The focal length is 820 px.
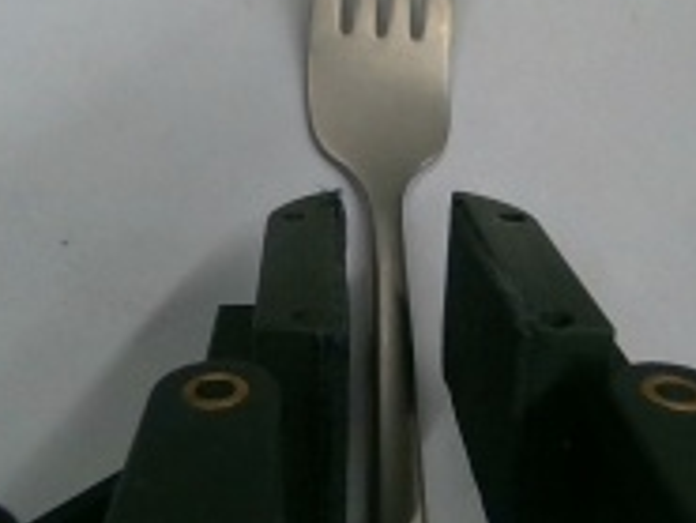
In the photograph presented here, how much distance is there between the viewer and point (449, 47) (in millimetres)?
137

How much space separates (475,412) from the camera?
0.286 feet

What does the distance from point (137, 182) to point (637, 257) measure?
0.256 ft

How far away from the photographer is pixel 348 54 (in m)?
0.134

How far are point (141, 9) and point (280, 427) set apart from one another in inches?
3.66

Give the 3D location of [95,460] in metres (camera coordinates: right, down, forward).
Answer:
(-0.033, 0.026, 0.108)

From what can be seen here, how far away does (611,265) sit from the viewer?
0.418ft

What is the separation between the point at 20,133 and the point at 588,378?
9.2cm

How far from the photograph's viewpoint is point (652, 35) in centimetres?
14.5

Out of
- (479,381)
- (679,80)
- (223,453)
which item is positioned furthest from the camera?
(679,80)

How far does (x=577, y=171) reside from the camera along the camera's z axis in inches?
5.22

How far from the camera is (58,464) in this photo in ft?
0.353

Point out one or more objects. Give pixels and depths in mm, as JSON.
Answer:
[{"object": "fork", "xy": [385, 77], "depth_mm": 133}]

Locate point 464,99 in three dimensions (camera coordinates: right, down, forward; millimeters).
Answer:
(19, -27, 135)

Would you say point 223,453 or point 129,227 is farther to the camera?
point 129,227

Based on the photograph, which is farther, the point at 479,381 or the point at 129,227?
the point at 129,227

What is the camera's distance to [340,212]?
97 millimetres

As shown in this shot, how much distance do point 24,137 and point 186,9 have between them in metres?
0.035
